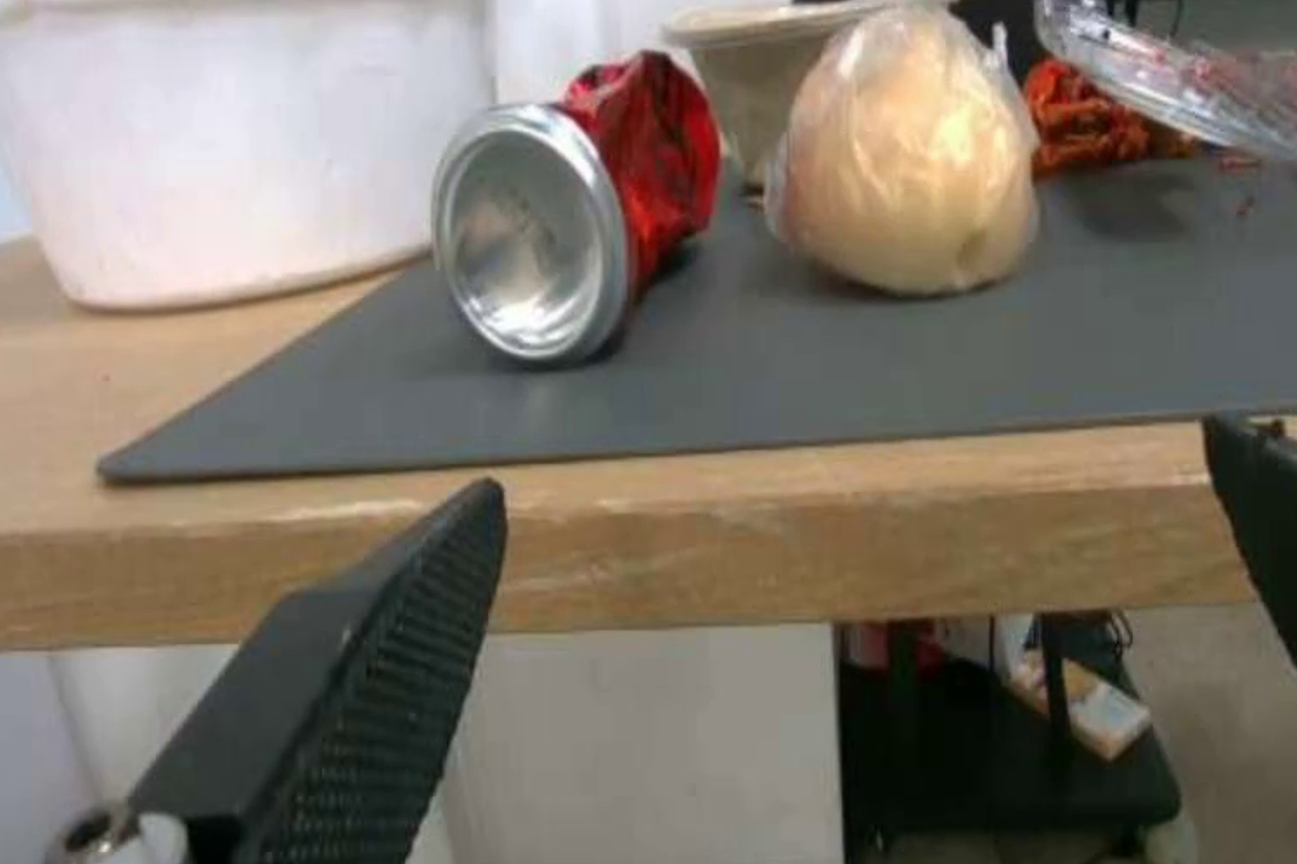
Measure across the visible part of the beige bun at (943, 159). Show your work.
Actual size ≈ 7.5 cm
Endpoints: (791, 121), (1031, 181)
Size in pixels = sqrt((1031 - 791)^2 + (181 - 121)^2) = 247 px
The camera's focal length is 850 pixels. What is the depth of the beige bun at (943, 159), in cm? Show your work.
Depth = focal length * actual size / size in pixels = 850 * 7.5 / 247 = 25.8 cm
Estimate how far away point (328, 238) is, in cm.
34.5
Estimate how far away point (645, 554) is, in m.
0.169
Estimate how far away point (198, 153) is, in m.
0.314
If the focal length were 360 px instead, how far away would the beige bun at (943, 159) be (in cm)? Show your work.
Depth = focal length * actual size / size in pixels = 360 * 7.5 / 247 = 10.9 cm
